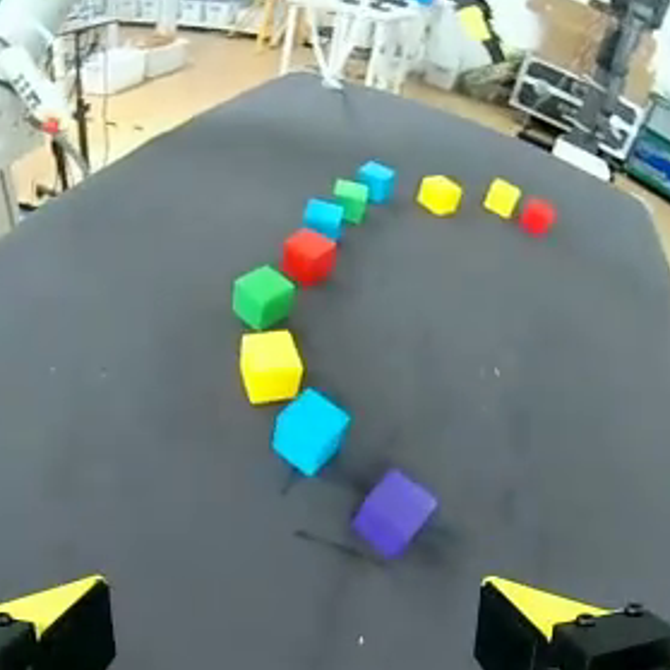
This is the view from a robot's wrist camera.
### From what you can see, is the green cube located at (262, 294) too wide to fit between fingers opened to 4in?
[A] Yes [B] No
[B] No

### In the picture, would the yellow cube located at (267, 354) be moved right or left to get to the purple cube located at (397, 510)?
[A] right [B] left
[A] right

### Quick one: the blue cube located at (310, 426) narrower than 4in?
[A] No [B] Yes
[B] Yes

